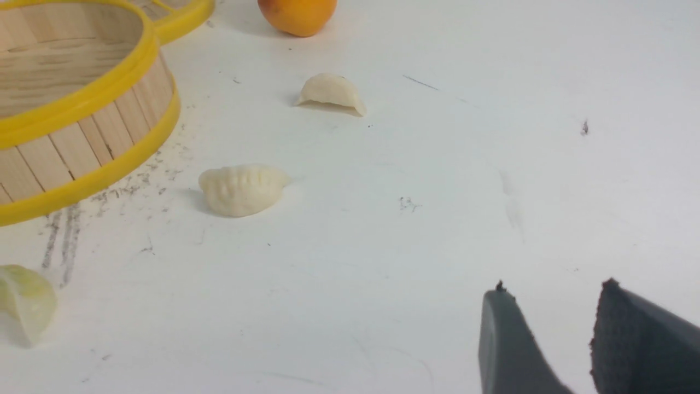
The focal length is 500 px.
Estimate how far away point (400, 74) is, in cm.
43.6
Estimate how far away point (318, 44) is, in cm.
48.8
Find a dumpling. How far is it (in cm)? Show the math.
Pixel: (241, 187)
Edge pixels: (204, 195), (286, 185)
Apparent size = sqrt((286 - 204)**2 + (195 - 185)**2) = 83 px
Physical size ~ 5.2 cm
Distance from the camera = focal length * physical size / apparent size = 500 * 5.2 / 83 = 31.3 cm
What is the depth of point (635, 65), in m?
0.418
